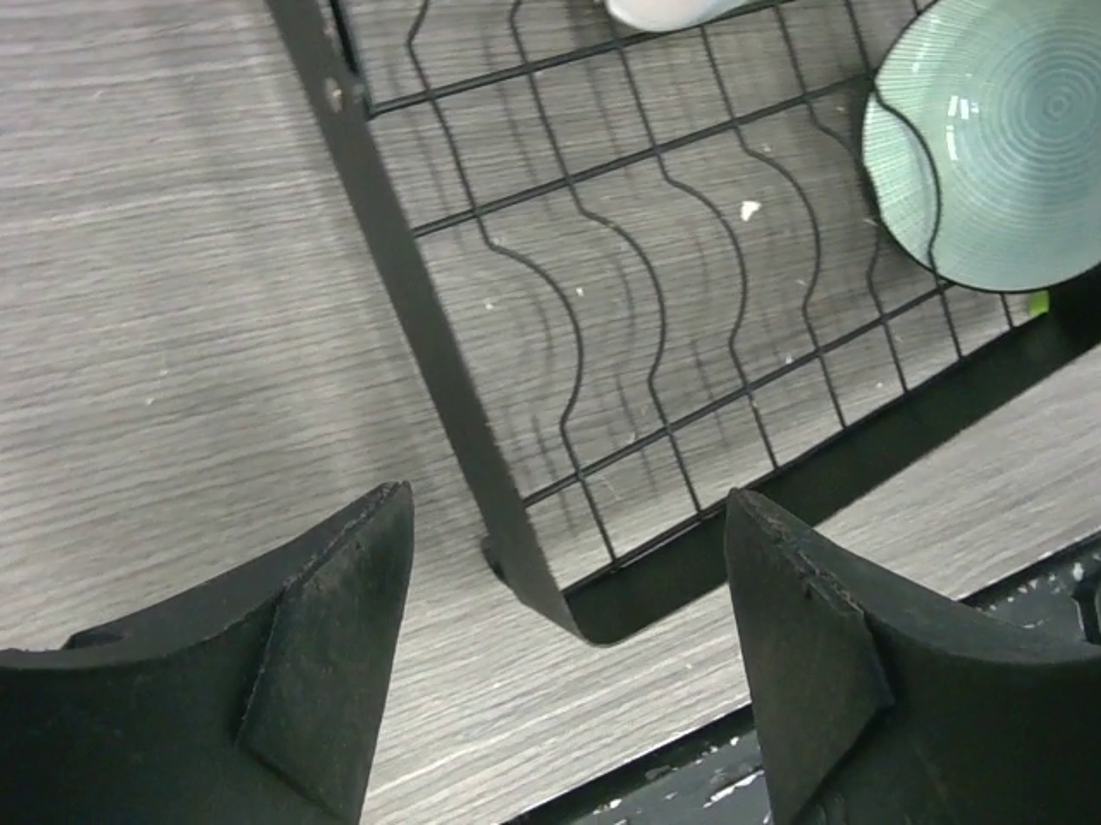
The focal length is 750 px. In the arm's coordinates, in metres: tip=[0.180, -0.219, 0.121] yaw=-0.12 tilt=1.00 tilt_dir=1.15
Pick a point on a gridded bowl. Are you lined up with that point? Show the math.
Gridded bowl: at (1027, 116)
Going straight down, the gripper lands at: (436, 489)
Gap right in the image: about 0.212 m
Gap up in the image: about 0.142 m
Image right, in the arm's axes = (cos(yaw), sin(yaw)) = (cos(-0.12), sin(-0.12)) = (0.993, -0.120)
Image up, in the arm's axes = (-sin(yaw), cos(yaw)) = (0.120, 0.993)
Move = gap right * image right + gap up * image up = 0.212 * (0.993, -0.120) + 0.142 * (0.120, 0.993) = (0.228, 0.116) m
New position = tip + move = (0.180, -0.219) + (0.228, 0.116) = (0.408, -0.103) m
Distance to move = sqrt(0.228^2 + 0.116^2) = 0.256 m
Lined up (within 0.02 m)? 0.256 >= 0.02, so no
